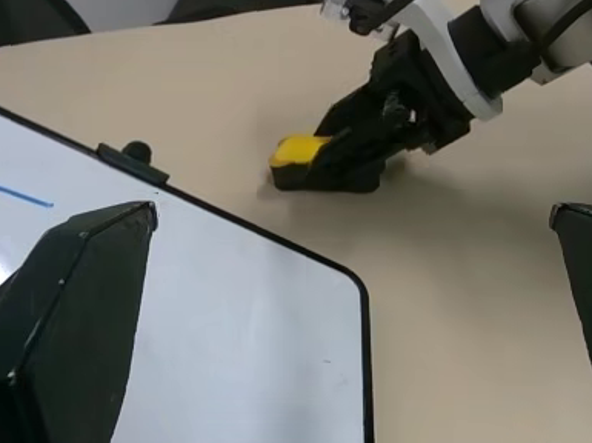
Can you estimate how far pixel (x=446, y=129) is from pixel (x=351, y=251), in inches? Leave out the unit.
3.3

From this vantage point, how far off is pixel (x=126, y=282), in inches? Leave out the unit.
3.6

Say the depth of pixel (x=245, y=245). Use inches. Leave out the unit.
10.6

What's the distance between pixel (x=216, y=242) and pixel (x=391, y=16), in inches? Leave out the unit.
5.2

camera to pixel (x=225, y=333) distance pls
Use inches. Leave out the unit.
9.1

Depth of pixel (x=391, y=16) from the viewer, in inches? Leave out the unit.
11.0

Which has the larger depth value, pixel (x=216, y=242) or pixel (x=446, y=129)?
pixel (x=446, y=129)

